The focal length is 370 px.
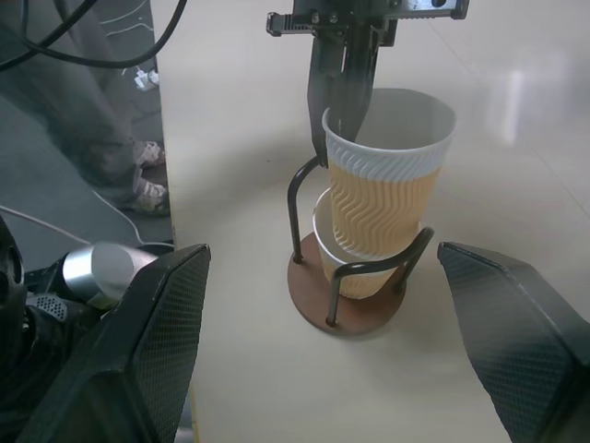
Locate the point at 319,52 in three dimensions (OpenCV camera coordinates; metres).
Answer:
(0.016, -0.090, 0.194)

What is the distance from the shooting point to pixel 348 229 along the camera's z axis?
223mm

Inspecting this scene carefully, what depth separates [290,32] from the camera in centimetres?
20.9

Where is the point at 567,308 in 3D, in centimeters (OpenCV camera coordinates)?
(5.0, 1.6, 6.5)

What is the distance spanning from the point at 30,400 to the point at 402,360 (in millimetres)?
334

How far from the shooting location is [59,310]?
1.246 feet

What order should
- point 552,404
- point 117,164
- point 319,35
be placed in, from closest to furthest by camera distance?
point 552,404 < point 319,35 < point 117,164

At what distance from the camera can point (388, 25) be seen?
0.605 feet

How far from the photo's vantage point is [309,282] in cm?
32.2

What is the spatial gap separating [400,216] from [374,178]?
0.03 m

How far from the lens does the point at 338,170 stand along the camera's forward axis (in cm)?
19.5

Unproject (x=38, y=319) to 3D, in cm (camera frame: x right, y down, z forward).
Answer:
(-24.2, 9.5, 34.5)

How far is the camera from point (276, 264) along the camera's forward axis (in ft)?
1.11

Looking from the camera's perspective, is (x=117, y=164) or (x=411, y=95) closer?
(x=411, y=95)

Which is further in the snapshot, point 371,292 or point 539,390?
point 371,292

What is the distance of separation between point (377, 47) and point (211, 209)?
0.24m

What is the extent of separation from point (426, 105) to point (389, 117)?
2.2 centimetres

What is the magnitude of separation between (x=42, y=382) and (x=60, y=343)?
3.7 cm

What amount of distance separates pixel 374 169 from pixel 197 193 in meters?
0.25

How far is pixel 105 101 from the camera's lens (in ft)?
2.96

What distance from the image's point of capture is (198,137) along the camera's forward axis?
42.9 cm

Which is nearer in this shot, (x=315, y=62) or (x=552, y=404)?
(x=552, y=404)

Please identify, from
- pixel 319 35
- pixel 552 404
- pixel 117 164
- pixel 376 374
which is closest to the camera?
pixel 552 404
